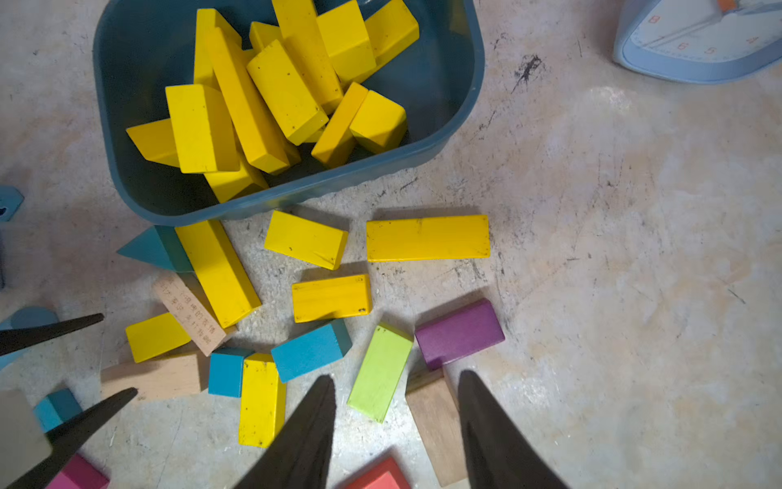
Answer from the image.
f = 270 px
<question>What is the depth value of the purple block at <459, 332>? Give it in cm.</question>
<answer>Approx. 19.7 cm.</answer>
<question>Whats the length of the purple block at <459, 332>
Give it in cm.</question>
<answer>Approx. 5.8 cm.</answer>
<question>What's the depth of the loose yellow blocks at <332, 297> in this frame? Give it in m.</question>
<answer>Approx. 0.209 m.</answer>
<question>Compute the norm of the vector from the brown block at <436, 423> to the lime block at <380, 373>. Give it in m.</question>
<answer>Approx. 0.049 m.</answer>
